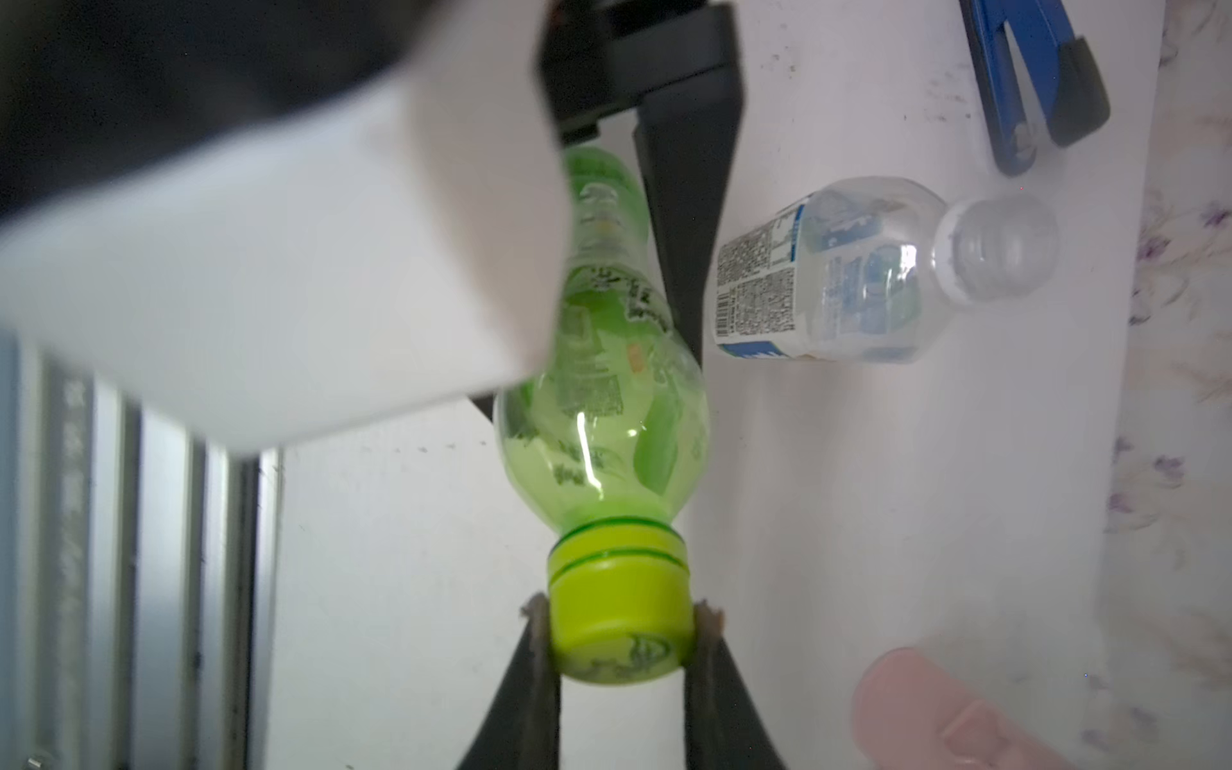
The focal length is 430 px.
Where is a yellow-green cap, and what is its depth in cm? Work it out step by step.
Pixel: (618, 565)
Edges: (549, 607), (690, 594)
Apparent size = √((690 - 549)² + (607 - 594)²) = 142 px
Physical size ≈ 2.8 cm
Distance = focal length × physical size / apparent size = 430 × 2.8 / 142 = 8.5 cm
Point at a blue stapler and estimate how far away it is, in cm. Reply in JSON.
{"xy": [1062, 70], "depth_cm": 31.6}
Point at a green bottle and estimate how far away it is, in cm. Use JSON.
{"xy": [600, 426], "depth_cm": 9.6}
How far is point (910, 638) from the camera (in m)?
0.370
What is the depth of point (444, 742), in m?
0.275
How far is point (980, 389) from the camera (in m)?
0.375
